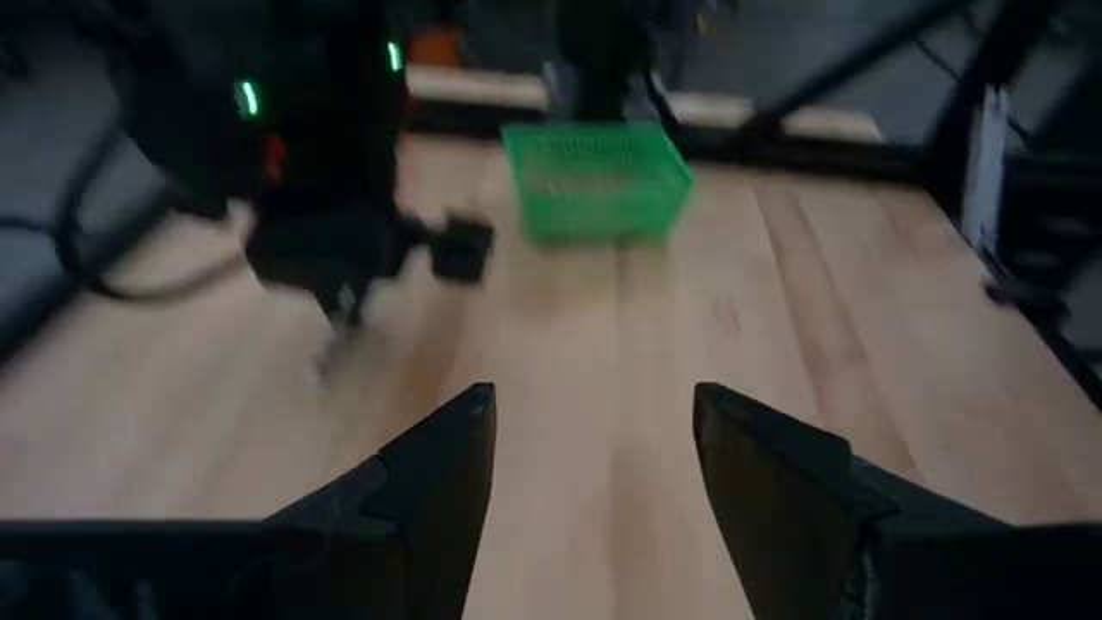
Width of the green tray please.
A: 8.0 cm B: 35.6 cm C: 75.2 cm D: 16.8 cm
D
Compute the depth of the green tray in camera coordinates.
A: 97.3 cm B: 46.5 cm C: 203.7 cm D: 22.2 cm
B
